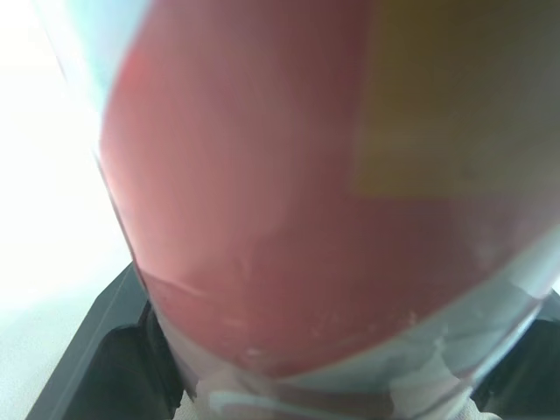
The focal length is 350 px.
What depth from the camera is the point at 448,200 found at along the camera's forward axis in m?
0.050

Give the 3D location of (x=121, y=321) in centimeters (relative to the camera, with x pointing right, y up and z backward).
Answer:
(-2.9, -2.0, -6.1)

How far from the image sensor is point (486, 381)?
67mm

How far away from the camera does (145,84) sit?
0.050 metres

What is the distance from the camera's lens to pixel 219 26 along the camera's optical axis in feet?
0.140

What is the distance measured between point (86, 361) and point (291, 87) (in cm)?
5.4

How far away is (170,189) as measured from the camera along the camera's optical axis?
0.182ft

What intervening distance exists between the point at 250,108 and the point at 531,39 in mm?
36

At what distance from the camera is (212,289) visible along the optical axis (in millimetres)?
58

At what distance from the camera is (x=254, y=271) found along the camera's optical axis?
5.4cm

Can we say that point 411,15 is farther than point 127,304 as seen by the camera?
No

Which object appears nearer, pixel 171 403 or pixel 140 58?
pixel 140 58

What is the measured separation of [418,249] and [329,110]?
25mm

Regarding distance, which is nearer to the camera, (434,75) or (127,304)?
(434,75)

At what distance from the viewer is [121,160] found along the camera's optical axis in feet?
0.197

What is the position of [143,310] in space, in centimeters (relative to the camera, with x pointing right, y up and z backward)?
(-2.6, -1.9, -6.4)

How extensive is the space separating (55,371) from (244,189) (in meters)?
0.044

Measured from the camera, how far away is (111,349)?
6.0cm

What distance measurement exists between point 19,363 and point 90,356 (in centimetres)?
6.0

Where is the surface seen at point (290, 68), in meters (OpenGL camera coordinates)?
(0.001, 0.018, -0.043)
